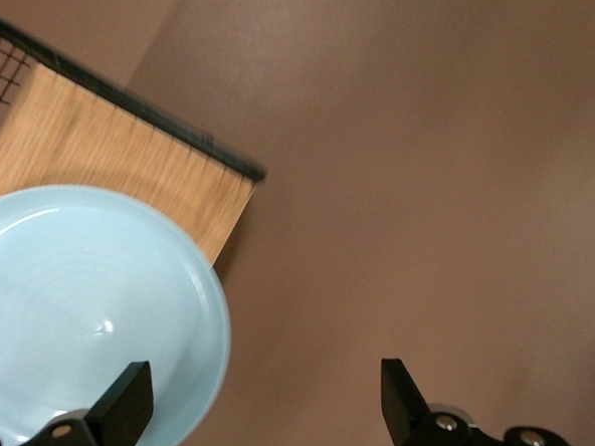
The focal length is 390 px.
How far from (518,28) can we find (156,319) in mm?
482

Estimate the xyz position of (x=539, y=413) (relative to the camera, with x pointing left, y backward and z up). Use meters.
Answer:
(-0.308, -0.495, -0.243)

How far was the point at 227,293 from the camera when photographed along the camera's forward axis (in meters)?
0.42

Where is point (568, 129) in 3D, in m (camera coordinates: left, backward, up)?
(-0.322, -0.462, 0.112)

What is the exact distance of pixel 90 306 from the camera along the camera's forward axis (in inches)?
9.66

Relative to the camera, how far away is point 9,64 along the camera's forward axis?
36.5 cm

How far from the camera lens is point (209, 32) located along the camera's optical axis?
0.39 meters

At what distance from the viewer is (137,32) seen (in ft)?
1.25

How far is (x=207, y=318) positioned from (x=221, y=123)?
22.7 cm

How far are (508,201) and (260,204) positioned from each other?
0.956 ft

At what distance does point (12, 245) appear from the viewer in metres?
0.23

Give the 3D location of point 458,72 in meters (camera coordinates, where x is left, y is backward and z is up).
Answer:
(-0.180, -0.435, 0.168)

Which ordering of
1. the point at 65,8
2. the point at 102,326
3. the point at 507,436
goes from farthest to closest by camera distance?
1. the point at 65,8
2. the point at 102,326
3. the point at 507,436

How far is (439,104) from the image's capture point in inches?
17.14

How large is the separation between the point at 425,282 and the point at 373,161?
15.5cm

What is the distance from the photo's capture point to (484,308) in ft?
1.55

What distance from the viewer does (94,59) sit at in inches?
14.87

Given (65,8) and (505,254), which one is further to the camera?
(505,254)

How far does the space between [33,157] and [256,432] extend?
0.37m

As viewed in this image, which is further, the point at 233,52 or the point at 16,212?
the point at 233,52

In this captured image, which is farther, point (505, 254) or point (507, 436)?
point (505, 254)

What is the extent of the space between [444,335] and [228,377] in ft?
0.85

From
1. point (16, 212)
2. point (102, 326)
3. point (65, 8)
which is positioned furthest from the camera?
point (65, 8)
